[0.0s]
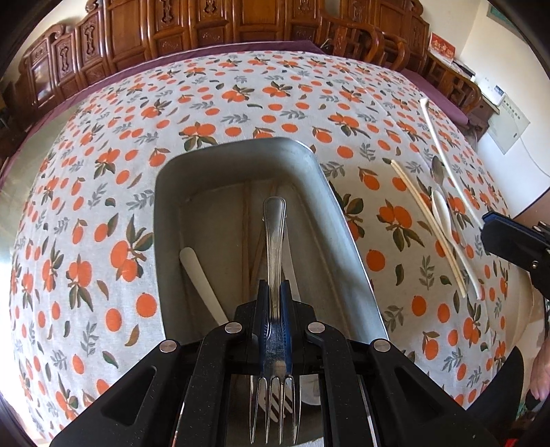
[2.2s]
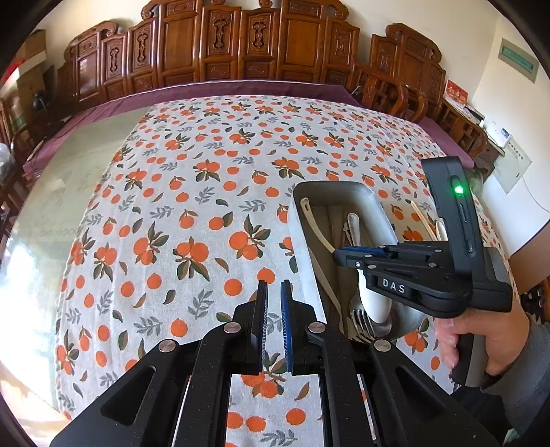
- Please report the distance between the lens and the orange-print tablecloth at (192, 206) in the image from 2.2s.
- 295 millimetres
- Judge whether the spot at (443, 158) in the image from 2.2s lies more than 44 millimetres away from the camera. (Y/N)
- Y
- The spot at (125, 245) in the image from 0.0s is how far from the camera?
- 167 millimetres
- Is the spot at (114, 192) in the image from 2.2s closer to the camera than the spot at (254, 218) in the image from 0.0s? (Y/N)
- N
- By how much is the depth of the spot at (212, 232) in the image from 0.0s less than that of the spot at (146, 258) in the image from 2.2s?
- 64 millimetres
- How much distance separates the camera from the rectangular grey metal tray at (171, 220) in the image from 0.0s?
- 156 millimetres
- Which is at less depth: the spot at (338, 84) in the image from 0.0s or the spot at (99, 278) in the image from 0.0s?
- the spot at (99, 278) in the image from 0.0s
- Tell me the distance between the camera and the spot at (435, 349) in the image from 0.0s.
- 143 millimetres
